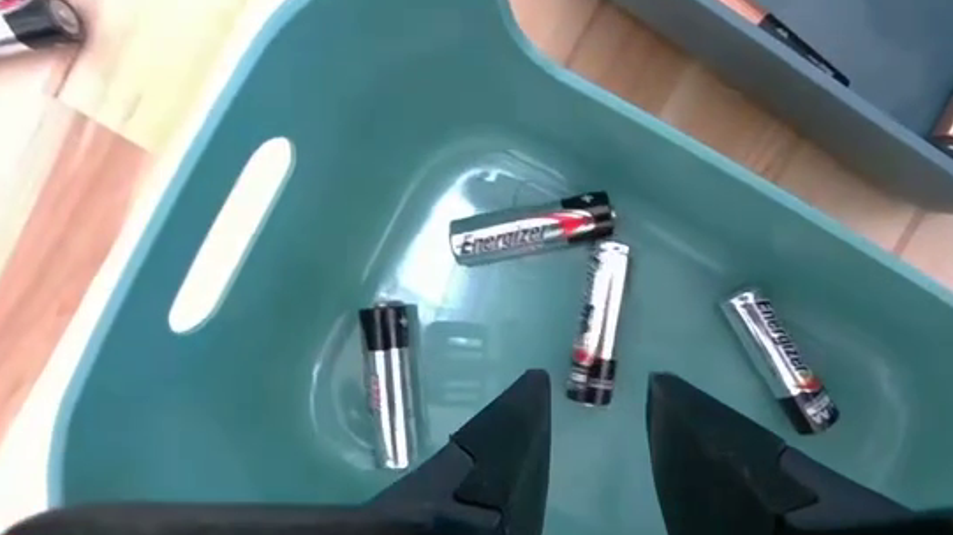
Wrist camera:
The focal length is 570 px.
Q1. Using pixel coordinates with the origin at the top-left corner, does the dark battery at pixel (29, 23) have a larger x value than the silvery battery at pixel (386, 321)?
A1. No.

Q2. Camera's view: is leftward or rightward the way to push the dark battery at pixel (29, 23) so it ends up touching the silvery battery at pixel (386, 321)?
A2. Rightward.

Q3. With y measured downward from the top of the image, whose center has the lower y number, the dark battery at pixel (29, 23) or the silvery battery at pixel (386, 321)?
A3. The dark battery.

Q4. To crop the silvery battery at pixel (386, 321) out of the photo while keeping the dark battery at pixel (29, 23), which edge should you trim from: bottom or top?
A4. Bottom.

